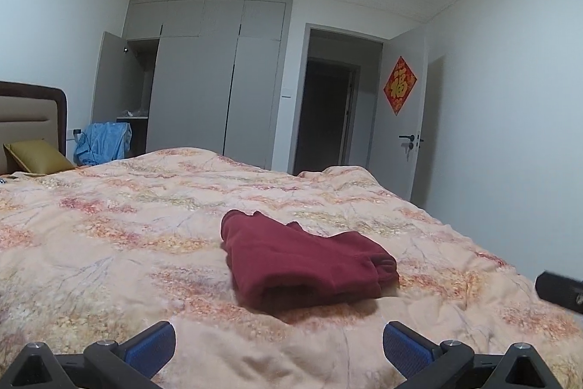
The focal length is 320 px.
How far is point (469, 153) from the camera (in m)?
2.059
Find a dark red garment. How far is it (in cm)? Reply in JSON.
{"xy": [283, 267], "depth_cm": 38.5}
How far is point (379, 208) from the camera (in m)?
1.028
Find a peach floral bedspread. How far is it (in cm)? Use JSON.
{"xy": [70, 259], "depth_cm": 40.9}
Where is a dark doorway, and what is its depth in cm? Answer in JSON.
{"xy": [329, 84], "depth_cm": 433.9}
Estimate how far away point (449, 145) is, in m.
2.336
